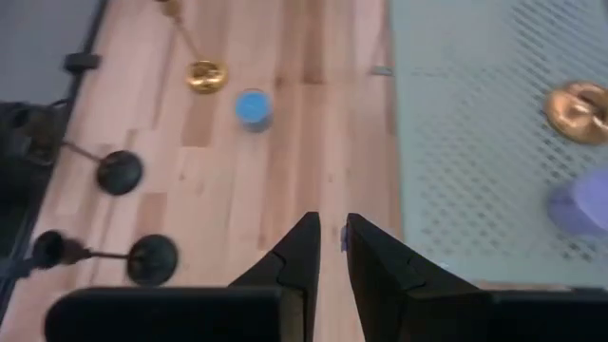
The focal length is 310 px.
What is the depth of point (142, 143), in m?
0.462
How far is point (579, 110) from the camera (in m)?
0.278
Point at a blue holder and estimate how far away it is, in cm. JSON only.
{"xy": [252, 106], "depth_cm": 43.9}
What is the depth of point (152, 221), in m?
0.422
